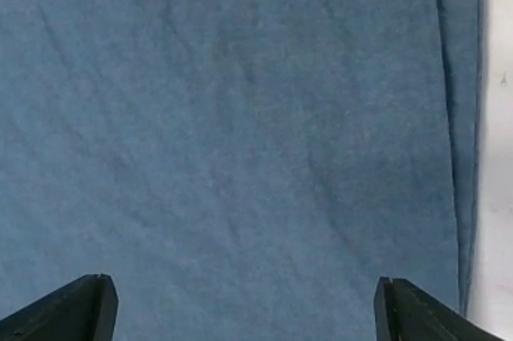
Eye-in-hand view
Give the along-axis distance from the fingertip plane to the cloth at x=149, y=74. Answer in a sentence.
The cloth at x=149, y=74 lies ahead of the gripper tips, along the gripper axis, by 12.5cm.
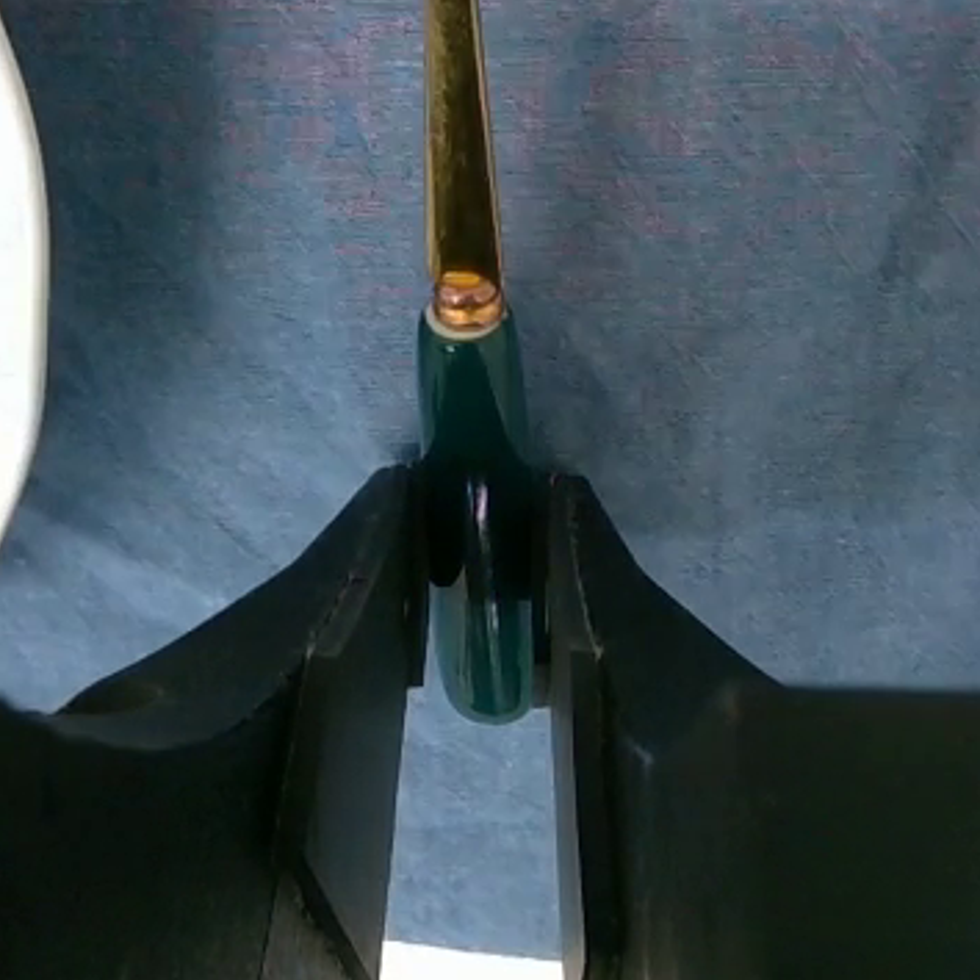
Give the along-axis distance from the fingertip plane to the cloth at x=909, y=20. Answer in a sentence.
The cloth at x=909, y=20 lies ahead of the gripper tips, along the gripper axis, by 2.4cm.
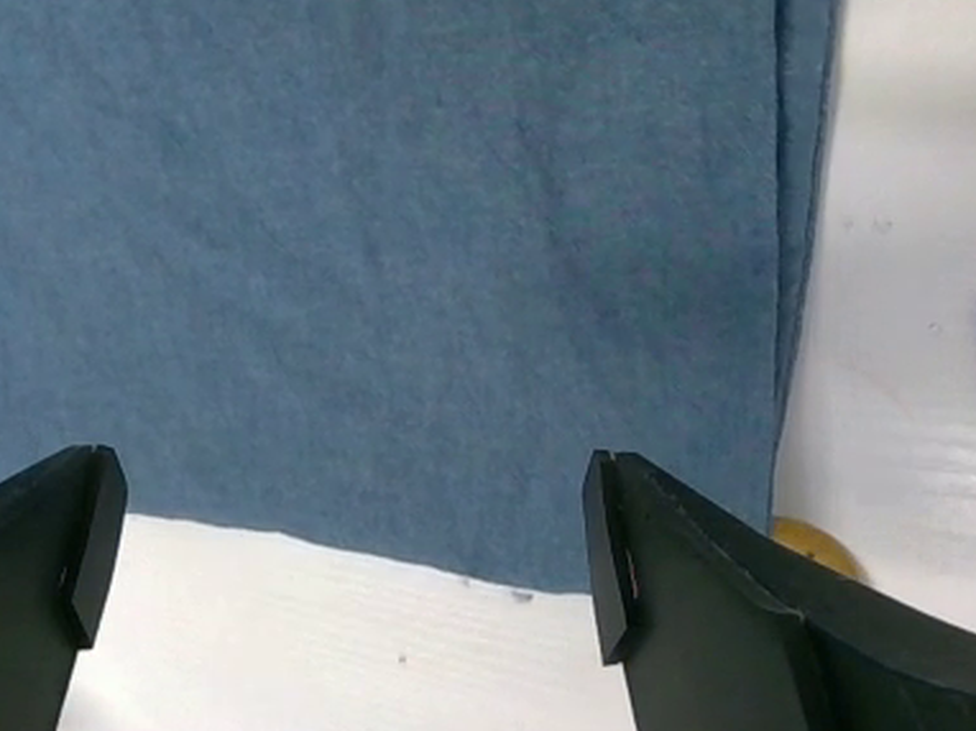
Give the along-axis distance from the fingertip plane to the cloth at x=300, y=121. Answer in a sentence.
The cloth at x=300, y=121 lies ahead of the gripper tips, along the gripper axis, by 11.8cm.
